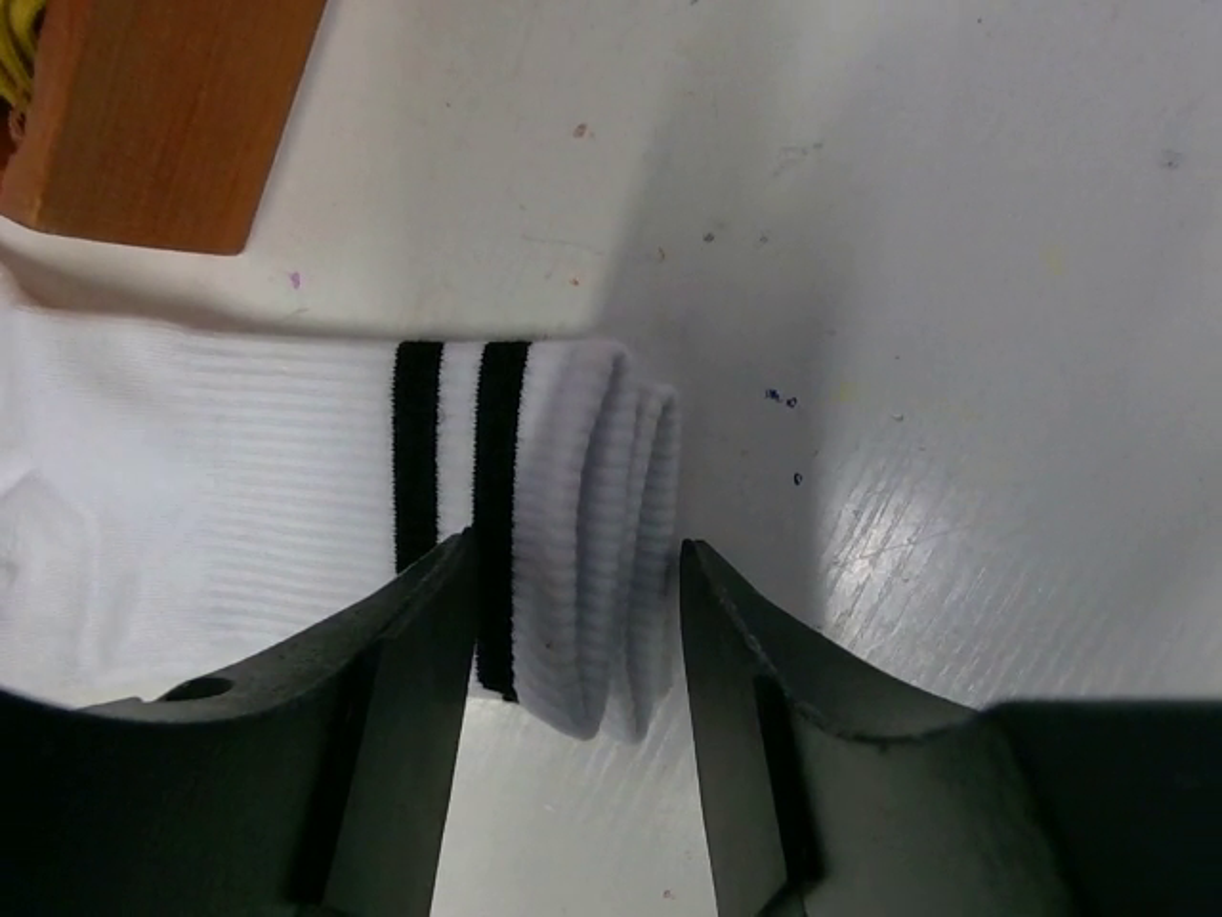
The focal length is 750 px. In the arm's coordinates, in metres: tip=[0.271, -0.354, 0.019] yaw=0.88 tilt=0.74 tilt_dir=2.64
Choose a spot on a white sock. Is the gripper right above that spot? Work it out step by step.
White sock: pixel (197, 482)
Spot straight below the gripper: (578, 552)
Offset right in the picture ≈ -0.086 m
Offset up in the picture ≈ 0.011 m
Picture right, in the arm's axes = (cos(yaw), sin(yaw)) = (cos(0.88), sin(0.88)) = (0.637, 0.771)
Picture up, in the arm's axes = (-sin(yaw), cos(yaw)) = (-0.771, 0.637)
Move = offset right · picture right + offset up · picture up = -0.086 · (0.637, 0.771) + 0.011 · (-0.771, 0.637) = (-0.063, -0.059) m
New position = tip + move = (0.271, -0.354) + (-0.063, -0.059) = (0.208, -0.413) m
Length of the move = √((-0.063)² + (-0.059)²) = 0.086 m
Lined up (within 0.02 m)? 0.086 ≥ 0.02, so no
